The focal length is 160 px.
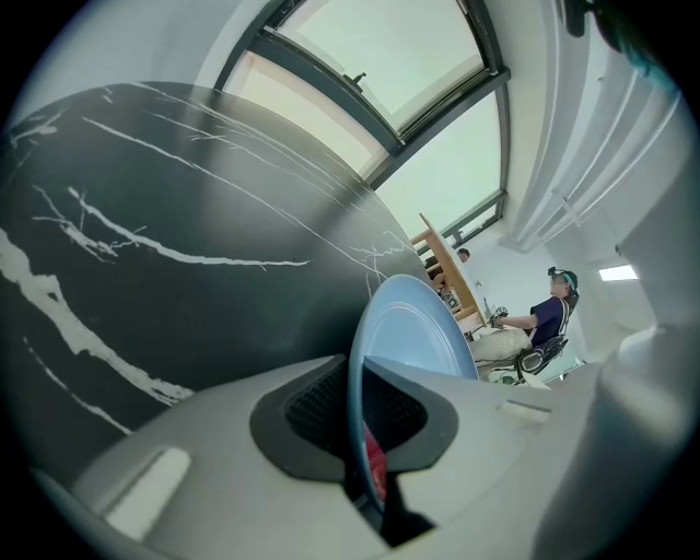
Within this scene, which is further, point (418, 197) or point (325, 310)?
point (418, 197)

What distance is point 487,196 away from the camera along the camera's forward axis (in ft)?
5.503

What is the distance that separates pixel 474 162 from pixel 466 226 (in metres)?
1.455

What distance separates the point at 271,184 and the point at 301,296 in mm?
132

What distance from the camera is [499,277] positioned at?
100.53 inches

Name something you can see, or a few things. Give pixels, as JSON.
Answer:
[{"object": "big window", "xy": [372, 66]}, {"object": "chair", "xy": [535, 360]}]

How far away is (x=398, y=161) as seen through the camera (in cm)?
84.3

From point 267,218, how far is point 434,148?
131.6 centimetres

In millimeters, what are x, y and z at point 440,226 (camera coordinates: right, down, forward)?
(1224, -674, 2010)

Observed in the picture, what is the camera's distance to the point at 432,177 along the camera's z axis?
1155 mm

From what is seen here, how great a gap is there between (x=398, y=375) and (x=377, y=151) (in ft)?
3.648

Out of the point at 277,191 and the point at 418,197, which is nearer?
the point at 277,191

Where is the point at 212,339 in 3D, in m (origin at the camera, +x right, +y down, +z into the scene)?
(-0.069, 0.032, 0.066)

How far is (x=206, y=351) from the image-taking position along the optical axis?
0.201ft

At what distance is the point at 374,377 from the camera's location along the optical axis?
0.084 m

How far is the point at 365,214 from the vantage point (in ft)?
0.972

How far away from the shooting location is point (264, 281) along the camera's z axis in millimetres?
102

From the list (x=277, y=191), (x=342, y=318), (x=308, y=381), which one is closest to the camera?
(x=308, y=381)
